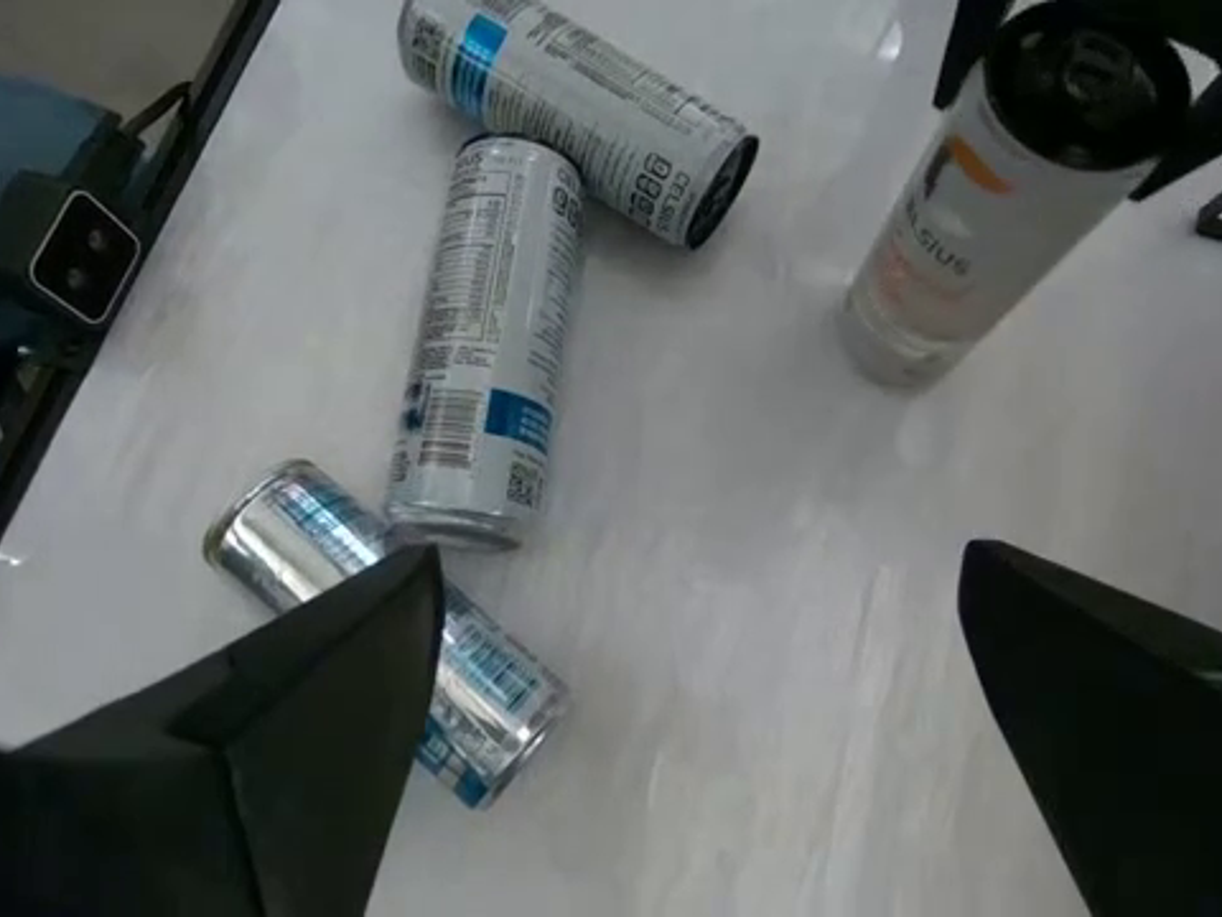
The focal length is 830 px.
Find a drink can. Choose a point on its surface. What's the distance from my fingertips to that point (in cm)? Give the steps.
Where the fingertips would meet: pixel (698, 599), depth ≈ 10.9 cm
Drink can: pixel (1062, 123), depth ≈ 22.5 cm
Forward = object depth − fingertip depth = 22.5 − 10.9 = 11.6 cm
Right of the fingertips ≈ 11.2 cm
Down from the fingertips ≈ -11.1 cm
Distance = √(forward² + right² + down²) = √(11.6² + 11.2² + (-11.1)²) = 19.6 cm
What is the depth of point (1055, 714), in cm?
8.8
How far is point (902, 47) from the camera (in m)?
0.409
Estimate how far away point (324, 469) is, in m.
0.346
